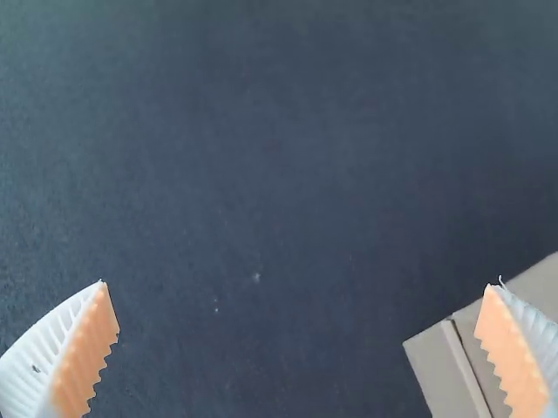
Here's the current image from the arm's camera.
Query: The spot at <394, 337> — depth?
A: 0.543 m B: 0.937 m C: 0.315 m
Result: C: 0.315 m
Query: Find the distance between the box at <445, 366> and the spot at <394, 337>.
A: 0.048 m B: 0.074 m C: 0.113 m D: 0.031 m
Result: B: 0.074 m
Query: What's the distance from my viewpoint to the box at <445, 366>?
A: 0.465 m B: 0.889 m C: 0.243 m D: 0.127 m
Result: C: 0.243 m
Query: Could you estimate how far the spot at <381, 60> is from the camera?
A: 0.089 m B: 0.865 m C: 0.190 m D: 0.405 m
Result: D: 0.405 m
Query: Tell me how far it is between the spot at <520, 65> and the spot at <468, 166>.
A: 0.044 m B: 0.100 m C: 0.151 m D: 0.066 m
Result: C: 0.151 m
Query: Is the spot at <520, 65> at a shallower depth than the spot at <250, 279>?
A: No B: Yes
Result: A: No
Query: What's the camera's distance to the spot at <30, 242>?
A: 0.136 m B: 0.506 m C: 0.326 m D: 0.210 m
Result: C: 0.326 m
